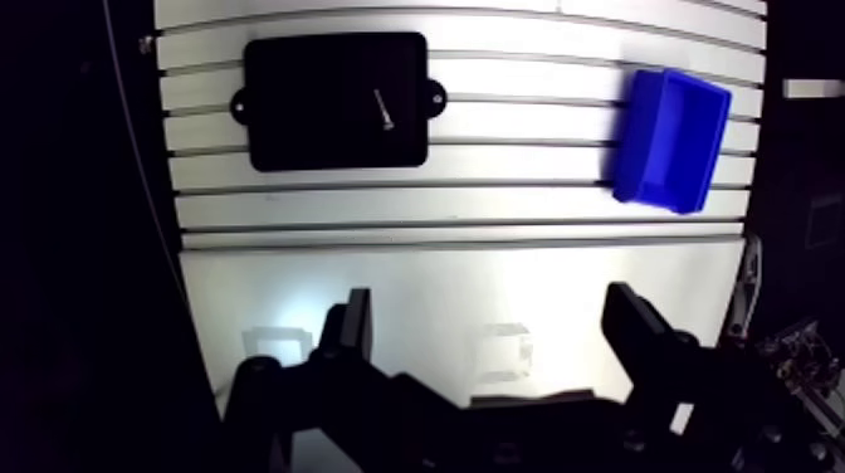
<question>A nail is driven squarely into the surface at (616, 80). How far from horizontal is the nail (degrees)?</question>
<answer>90 deg</answer>
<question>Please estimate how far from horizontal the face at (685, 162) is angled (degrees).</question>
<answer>80 deg</answer>
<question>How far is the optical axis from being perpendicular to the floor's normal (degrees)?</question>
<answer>70 deg</answer>
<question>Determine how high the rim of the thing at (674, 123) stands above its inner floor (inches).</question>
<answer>2.8 inches</answer>
